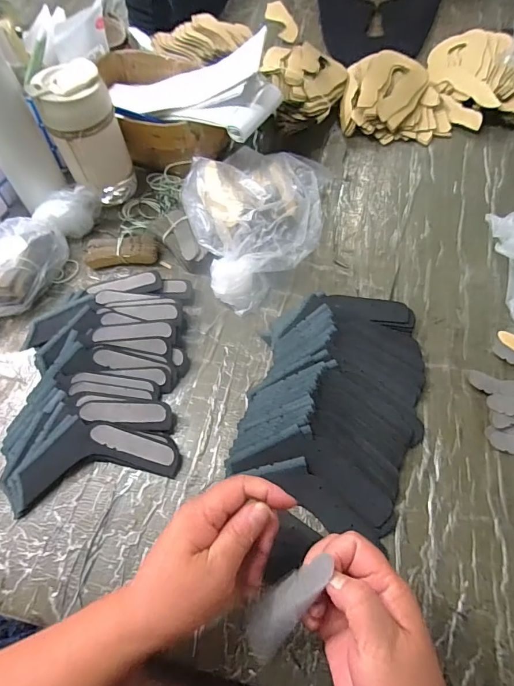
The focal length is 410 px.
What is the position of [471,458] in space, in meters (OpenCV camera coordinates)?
(0.205, 0.111, 0.390)

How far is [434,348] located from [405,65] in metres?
0.455

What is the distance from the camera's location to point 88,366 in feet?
1.432

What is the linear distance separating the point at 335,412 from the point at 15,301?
38.5 centimetres

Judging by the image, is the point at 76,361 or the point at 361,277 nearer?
the point at 76,361

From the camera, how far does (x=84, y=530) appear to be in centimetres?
37.6

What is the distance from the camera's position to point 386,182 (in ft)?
1.863

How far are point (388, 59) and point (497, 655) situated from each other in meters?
0.732

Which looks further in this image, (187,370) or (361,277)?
(361,277)

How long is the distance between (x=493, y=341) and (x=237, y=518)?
34.0 cm

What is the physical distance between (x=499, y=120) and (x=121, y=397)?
640 millimetres

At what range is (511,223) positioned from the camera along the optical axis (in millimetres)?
438

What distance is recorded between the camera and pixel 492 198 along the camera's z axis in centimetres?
54.3

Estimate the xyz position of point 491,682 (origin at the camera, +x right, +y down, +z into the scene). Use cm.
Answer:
(17.8, 25.8, 31.0)

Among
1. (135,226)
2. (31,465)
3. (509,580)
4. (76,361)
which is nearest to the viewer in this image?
(509,580)

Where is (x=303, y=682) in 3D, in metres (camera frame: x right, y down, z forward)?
(0.036, 0.262, 0.314)

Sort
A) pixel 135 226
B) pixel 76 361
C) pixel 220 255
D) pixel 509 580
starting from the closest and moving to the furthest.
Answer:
pixel 509 580
pixel 76 361
pixel 220 255
pixel 135 226

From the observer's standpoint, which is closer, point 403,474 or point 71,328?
point 403,474

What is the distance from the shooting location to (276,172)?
19.84 inches

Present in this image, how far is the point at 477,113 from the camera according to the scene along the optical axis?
58.6cm

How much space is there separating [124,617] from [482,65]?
81.1cm

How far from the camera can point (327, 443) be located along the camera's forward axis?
0.386 m

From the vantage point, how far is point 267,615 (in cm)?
27.3
